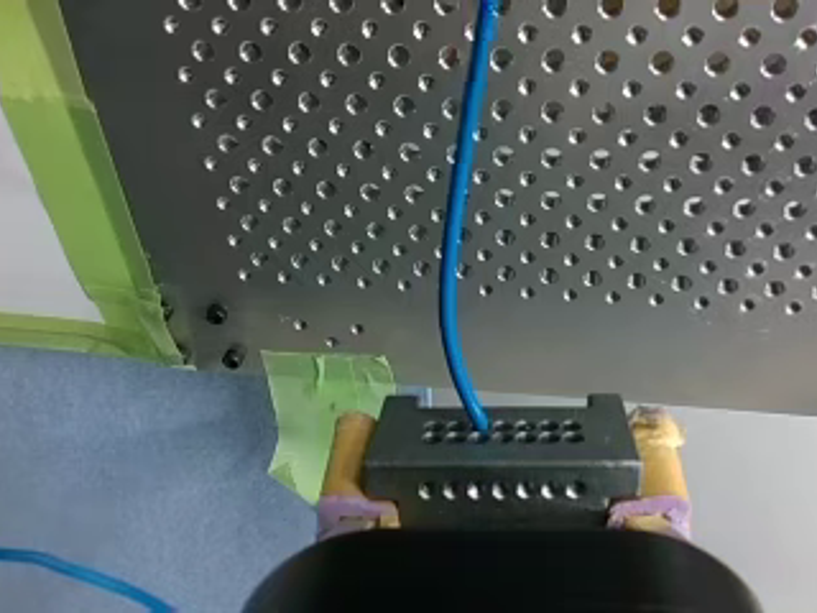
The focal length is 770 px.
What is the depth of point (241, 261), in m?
0.373
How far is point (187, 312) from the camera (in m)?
0.400
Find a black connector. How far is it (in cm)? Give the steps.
Position in the image: (501, 461)
Opposite edges: (366, 463), (639, 460)
Apparent span = sqrt((639 - 366)^2 + (463 - 460)^2) = 273 px
Actual span ≈ 3.8 cm
Depth = focal length * actual span / apparent span = 770 * 3.8 / 273 = 10.7 cm
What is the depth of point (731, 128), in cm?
29.8
